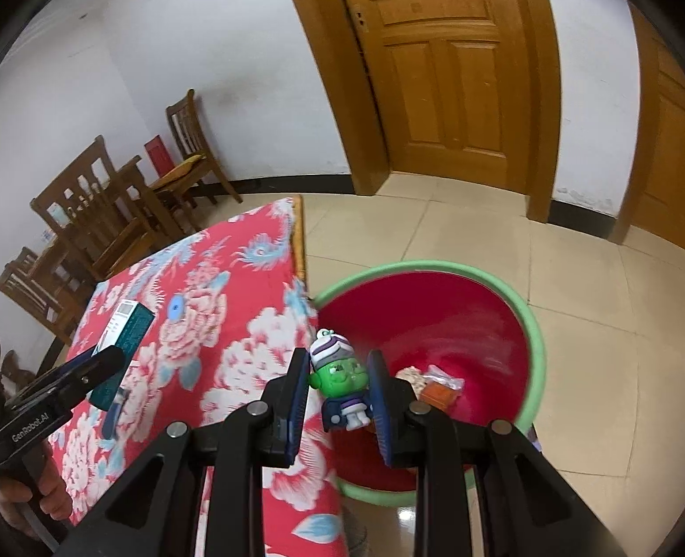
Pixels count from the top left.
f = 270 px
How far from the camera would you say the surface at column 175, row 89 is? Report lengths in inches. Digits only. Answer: 52.0
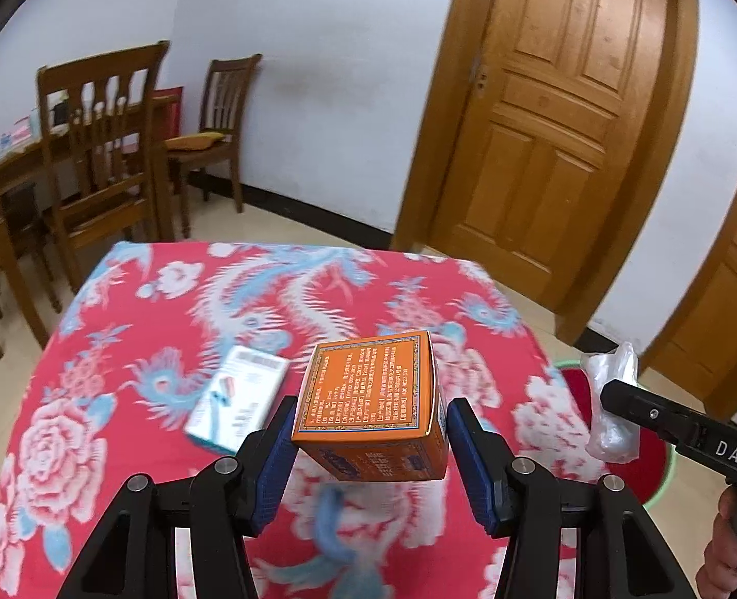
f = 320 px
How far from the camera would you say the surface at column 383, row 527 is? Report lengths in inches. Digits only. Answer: 6.7
